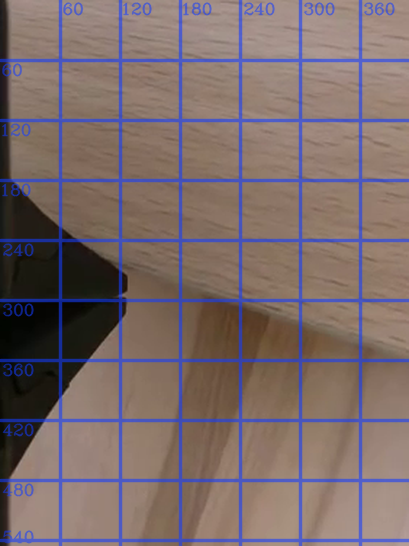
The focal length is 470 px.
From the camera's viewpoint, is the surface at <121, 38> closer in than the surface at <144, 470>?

yes

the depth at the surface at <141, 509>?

12.8 centimeters

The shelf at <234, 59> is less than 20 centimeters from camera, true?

yes

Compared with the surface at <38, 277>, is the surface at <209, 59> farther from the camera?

yes

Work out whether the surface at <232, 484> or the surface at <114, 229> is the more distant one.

the surface at <232, 484>

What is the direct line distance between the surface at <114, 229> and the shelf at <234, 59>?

4.3 centimeters

